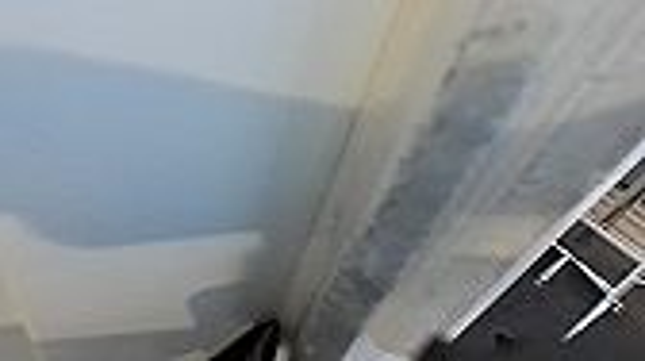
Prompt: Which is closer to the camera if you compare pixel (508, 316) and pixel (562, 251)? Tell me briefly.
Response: Going with pixel (508, 316).

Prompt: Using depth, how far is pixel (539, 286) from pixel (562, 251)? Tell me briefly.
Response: roughly 1.2 ft

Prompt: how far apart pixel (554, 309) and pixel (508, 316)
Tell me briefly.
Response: Looks like 1.0 ft.

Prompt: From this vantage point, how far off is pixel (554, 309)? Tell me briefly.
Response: Close to 5.2 ft.

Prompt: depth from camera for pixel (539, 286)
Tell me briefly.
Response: That's 5.5 ft.

